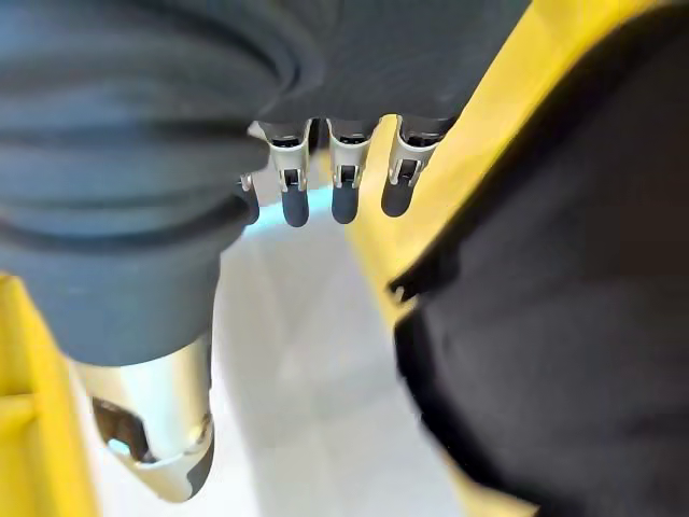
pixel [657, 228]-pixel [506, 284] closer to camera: pixel [657, 228]
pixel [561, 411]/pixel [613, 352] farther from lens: pixel [561, 411]
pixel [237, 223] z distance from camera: 6.2 cm
